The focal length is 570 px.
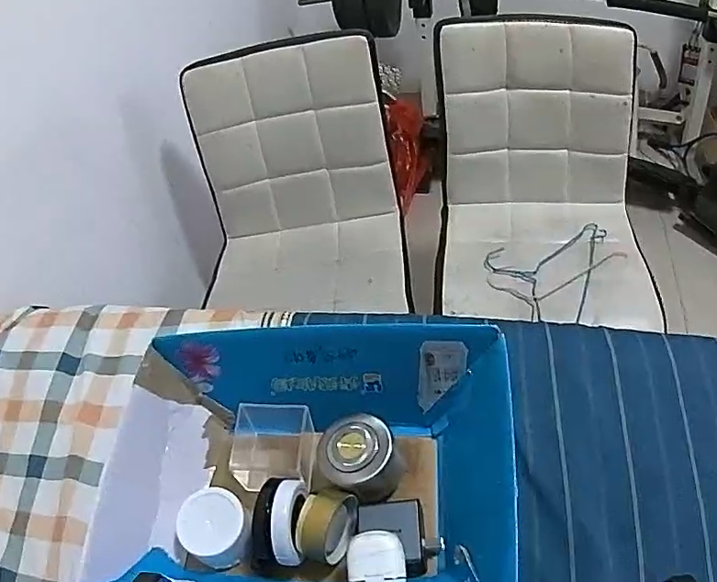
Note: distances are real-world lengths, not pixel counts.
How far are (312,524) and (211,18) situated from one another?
4.680 ft

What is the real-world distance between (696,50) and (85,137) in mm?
1853

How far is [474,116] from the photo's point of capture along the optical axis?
42.41 inches

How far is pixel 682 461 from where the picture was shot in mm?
451

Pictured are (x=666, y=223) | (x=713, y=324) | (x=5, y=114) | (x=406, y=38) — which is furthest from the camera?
(x=406, y=38)

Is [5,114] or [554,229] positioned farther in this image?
[554,229]

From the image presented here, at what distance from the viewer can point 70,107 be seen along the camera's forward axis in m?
0.938

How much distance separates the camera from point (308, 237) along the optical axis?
4.057 feet

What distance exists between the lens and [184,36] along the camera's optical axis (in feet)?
4.254

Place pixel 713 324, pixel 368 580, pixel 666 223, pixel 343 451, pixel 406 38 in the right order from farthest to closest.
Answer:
pixel 406 38
pixel 666 223
pixel 713 324
pixel 343 451
pixel 368 580

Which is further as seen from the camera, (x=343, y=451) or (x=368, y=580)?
(x=343, y=451)

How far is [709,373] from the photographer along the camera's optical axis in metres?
0.509

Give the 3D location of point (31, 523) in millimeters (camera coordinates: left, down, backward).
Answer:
(374, 234, -517)

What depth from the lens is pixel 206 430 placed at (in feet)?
1.744

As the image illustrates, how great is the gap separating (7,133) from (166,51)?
541mm

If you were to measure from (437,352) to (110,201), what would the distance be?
2.925 ft

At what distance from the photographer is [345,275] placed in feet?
3.707

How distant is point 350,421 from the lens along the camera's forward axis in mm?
471

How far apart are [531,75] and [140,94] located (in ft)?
2.674

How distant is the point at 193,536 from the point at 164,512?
0.179 ft

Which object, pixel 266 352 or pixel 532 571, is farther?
pixel 266 352

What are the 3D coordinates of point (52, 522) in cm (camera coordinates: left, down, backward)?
(34.1, 23.0, -51.3)

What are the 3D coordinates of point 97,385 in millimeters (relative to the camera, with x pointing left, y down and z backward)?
(318, 99, -629)
